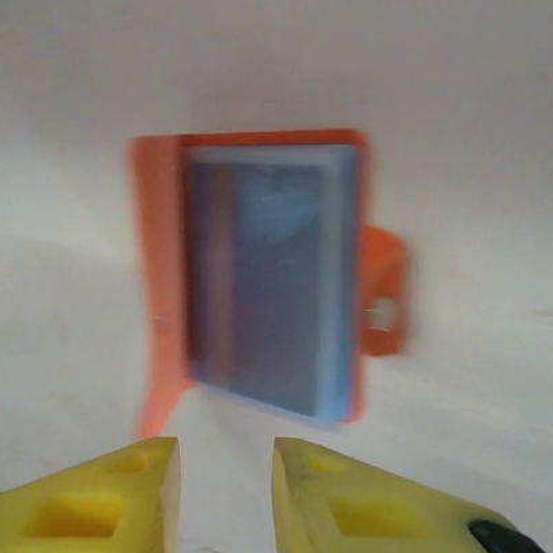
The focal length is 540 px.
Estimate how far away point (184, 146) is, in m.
0.204
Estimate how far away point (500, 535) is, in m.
0.061
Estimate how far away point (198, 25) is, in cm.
19.3
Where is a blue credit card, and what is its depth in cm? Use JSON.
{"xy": [273, 229], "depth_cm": 18.3}
